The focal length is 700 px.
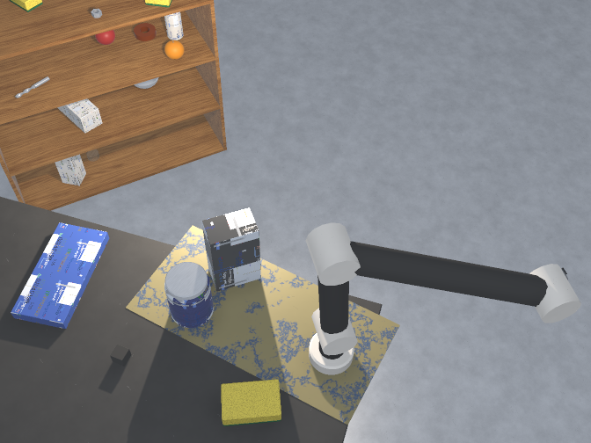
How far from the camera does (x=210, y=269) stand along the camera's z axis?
1.515m

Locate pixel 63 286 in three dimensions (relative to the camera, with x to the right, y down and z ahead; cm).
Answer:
(-48.6, 13.6, 149.8)

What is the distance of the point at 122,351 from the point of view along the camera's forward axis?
1.409 m

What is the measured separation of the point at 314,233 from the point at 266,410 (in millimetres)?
408

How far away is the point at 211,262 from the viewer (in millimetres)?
1450

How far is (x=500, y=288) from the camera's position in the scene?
1134 mm

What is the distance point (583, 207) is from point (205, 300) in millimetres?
1731

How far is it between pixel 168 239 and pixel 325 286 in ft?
4.531

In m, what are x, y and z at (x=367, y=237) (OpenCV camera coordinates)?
(0.255, 0.058, 2.475)

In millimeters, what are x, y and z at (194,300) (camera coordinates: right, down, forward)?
(-197, 154, 1384)

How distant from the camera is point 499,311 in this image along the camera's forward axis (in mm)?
2306

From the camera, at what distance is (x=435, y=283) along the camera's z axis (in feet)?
3.696

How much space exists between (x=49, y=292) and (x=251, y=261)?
0.423 meters

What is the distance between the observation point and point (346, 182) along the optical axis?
2.624 metres

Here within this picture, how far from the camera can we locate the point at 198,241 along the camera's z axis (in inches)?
63.01

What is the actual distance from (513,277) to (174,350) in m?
0.698

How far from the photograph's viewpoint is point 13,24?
2.063 m
